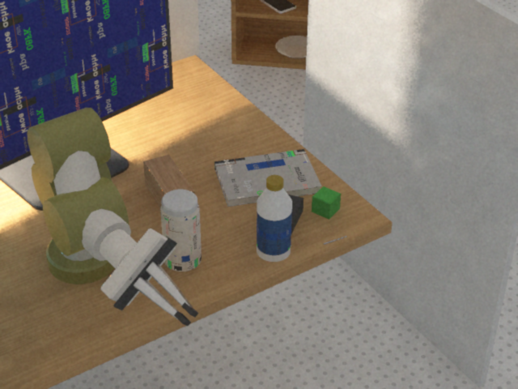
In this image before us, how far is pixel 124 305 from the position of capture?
149.6 cm

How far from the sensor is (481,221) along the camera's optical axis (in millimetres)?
2196

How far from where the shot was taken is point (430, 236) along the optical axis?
93.88 inches

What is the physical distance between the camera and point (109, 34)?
1.902m

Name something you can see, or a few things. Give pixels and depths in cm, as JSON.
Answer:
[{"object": "monitor", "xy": [75, 70], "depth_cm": 188.4}, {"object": "book", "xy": [255, 170], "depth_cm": 196.8}]

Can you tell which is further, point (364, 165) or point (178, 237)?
point (364, 165)

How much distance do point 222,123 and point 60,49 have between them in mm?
423

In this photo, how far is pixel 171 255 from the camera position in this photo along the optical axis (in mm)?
1736

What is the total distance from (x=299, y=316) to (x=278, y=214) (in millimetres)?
945

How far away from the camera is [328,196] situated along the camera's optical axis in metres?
1.868

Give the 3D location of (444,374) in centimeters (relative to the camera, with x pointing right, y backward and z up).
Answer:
(45.7, -246.2, -44.1)

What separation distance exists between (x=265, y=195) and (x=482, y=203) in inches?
25.88

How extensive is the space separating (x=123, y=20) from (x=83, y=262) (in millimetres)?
485

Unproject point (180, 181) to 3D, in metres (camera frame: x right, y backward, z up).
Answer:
(-0.146, -1.869, 0.023)

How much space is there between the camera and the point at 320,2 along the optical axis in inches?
96.04

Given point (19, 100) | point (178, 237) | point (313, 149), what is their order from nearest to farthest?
point (178, 237) < point (19, 100) < point (313, 149)

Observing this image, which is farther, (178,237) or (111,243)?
(178,237)

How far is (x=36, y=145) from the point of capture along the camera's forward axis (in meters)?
1.591
